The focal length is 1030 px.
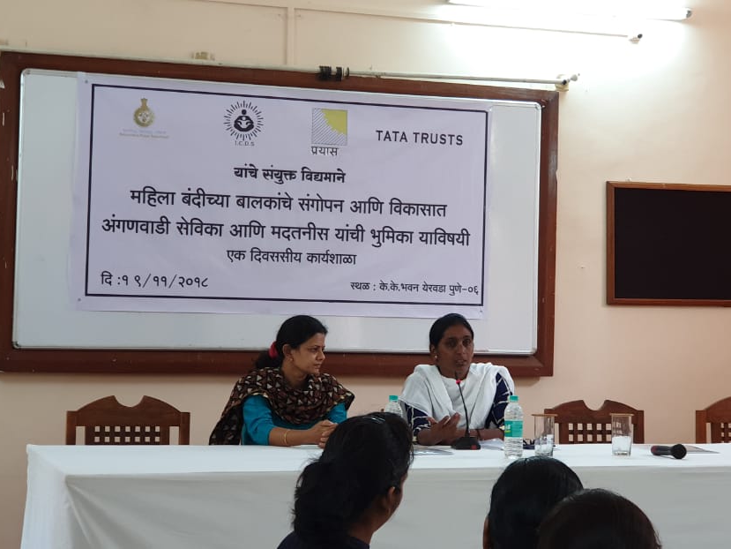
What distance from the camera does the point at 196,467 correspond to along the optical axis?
2.83 metres

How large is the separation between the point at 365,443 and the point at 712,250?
358 cm

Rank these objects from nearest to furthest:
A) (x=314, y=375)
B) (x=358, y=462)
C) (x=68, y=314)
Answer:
(x=358, y=462) < (x=314, y=375) < (x=68, y=314)

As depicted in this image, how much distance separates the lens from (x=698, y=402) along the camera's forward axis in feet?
16.1

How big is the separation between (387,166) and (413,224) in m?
0.29

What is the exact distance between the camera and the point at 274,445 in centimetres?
344

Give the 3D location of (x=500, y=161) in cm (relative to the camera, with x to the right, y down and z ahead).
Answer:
(63, -53, 478)

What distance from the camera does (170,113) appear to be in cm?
456

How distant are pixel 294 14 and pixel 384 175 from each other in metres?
0.82

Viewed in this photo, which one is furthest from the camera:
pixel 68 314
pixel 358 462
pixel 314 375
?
pixel 68 314

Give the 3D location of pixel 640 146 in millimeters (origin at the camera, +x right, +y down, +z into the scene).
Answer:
(1325, -615, 4900)

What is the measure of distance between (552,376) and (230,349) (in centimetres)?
148

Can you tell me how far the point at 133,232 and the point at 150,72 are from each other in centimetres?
69

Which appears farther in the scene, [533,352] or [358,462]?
[533,352]

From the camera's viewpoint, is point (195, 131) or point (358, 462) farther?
point (195, 131)

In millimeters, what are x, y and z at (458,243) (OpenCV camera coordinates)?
(430, -144, 4739)

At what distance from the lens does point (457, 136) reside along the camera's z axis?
4763mm

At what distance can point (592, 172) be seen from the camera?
4867 mm

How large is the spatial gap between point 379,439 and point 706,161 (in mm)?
3632

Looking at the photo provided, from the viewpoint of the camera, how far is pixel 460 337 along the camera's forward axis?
155 inches

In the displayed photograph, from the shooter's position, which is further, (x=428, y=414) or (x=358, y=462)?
(x=428, y=414)

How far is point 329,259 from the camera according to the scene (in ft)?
15.2

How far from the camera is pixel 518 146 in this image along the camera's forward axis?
4796mm
